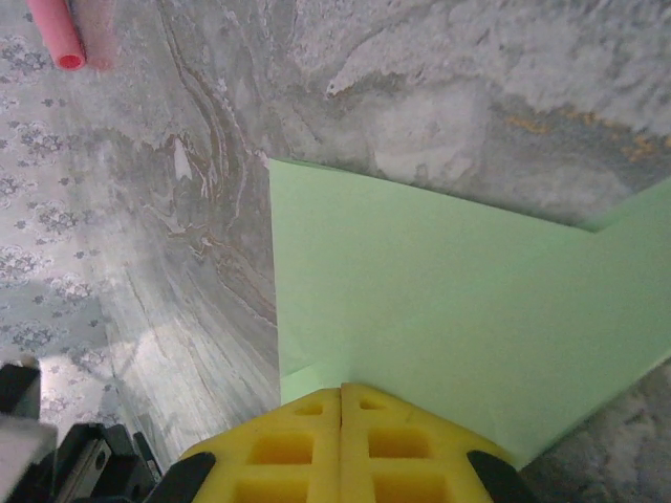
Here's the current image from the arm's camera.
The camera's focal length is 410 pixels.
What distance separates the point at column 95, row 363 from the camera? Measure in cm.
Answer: 67.0 centimetres or so.
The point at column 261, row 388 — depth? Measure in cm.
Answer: Maybe 14.8 centimetres.
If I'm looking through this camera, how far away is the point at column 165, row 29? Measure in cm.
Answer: The camera is 15.9 centimetres from the point at column 165, row 29.
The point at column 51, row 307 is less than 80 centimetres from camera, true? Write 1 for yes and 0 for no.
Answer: 1
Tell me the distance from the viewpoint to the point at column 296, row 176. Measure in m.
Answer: About 0.099 metres.
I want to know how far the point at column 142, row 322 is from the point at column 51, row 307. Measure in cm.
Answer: Around 40.1 centimetres.
